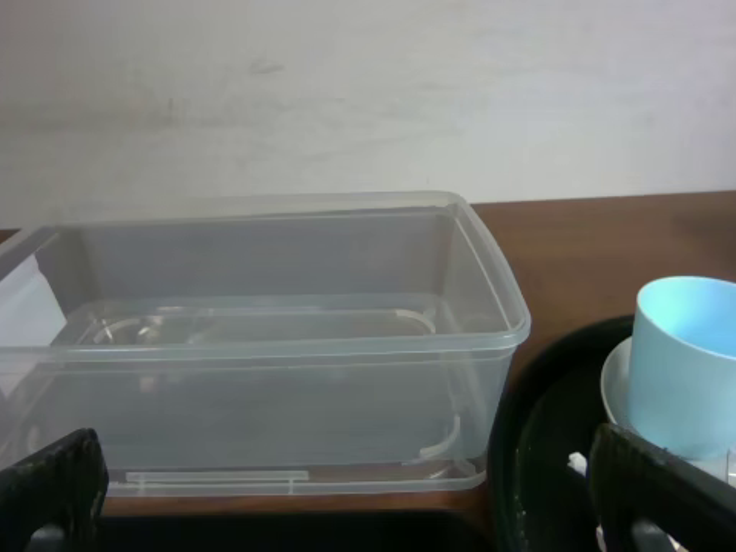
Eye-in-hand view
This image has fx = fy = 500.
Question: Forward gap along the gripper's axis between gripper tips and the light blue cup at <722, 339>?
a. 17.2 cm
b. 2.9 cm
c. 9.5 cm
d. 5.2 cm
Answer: a

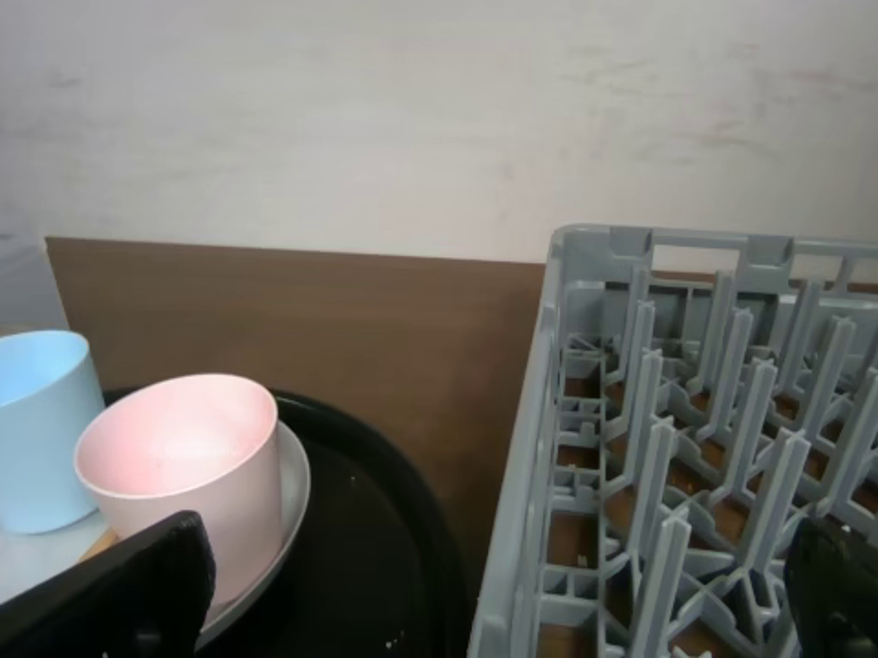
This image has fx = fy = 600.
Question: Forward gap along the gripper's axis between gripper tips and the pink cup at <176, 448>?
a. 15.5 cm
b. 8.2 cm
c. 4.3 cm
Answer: a

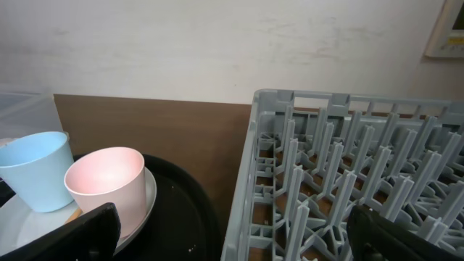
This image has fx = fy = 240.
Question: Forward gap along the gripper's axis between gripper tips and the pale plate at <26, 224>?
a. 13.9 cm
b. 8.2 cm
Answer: a

